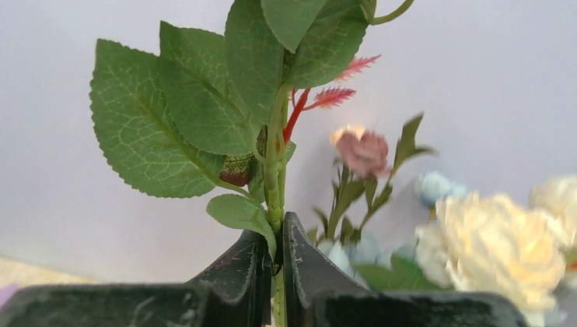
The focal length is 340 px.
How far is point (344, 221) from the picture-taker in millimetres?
331

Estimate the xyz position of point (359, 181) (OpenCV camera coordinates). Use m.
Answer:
(0.066, 0.017, 0.315)

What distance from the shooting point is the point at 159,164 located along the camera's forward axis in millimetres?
93

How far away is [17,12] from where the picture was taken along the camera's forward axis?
0.371 meters

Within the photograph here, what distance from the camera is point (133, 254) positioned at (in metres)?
0.552

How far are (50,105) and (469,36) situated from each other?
1.618 feet

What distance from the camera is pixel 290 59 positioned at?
3.76 inches

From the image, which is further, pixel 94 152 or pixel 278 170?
pixel 94 152

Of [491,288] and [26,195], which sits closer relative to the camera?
[491,288]

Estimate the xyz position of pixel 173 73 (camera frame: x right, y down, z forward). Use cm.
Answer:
(-3.0, -2.3, 8.8)

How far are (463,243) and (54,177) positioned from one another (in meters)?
0.539

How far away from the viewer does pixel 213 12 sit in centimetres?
34.7

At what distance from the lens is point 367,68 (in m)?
0.355

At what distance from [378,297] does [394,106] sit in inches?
14.27

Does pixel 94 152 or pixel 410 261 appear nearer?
pixel 410 261

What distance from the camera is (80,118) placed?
16.94 inches

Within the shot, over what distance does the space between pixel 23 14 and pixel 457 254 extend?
48.1 cm

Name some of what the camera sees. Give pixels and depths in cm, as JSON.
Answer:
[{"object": "cream bloom", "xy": [494, 243], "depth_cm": 16.7}, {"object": "flowers", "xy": [190, 117], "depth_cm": 9.2}]
